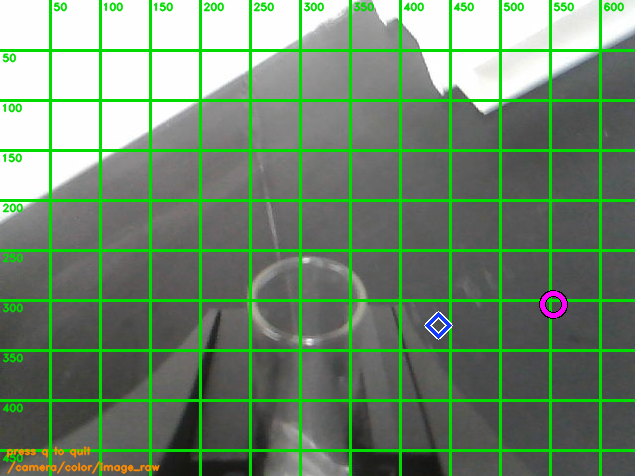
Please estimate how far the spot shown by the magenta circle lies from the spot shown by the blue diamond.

2.2 inches

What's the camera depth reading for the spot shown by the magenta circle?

9.1 inches

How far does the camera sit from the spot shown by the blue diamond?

10.0 inches

